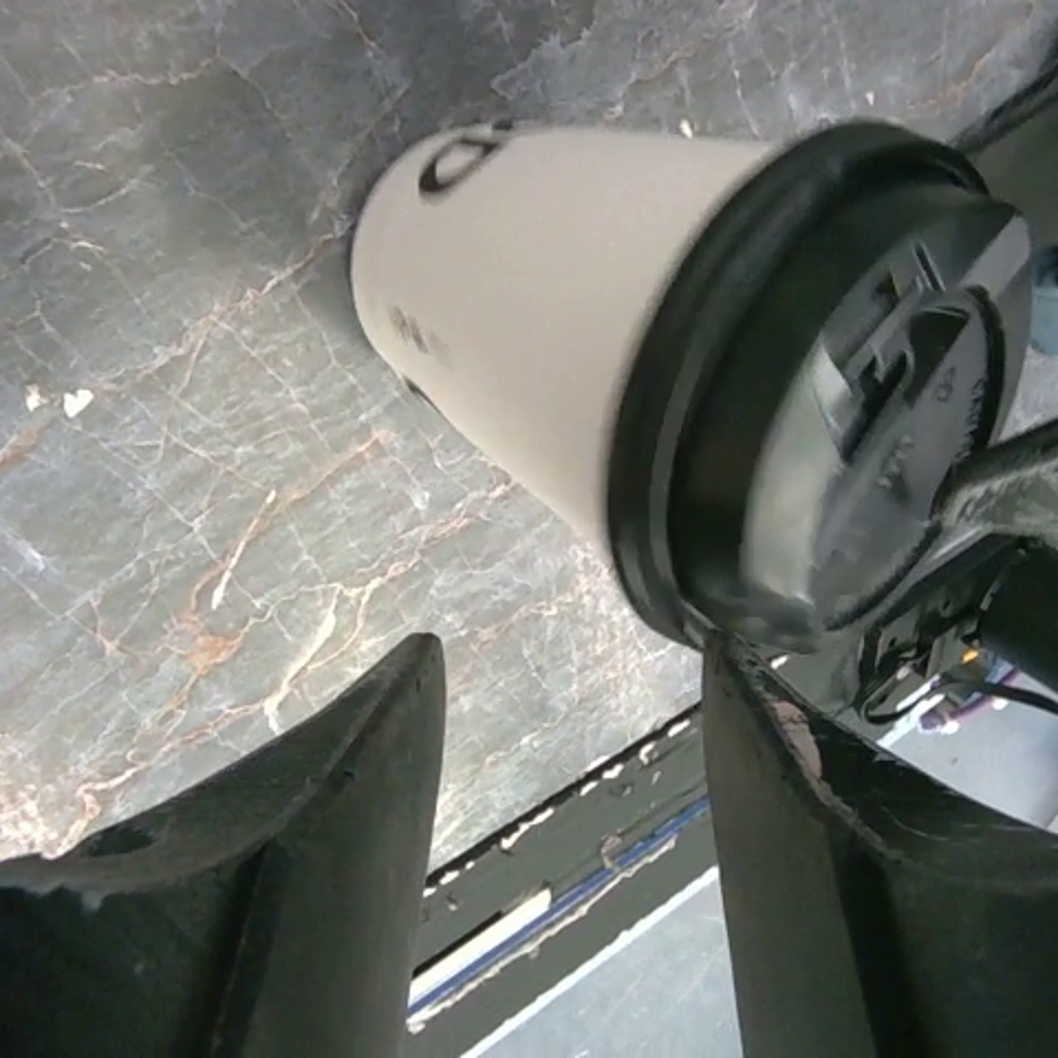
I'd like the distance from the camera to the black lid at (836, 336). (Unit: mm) 125 mm
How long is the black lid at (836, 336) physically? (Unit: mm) 82 mm
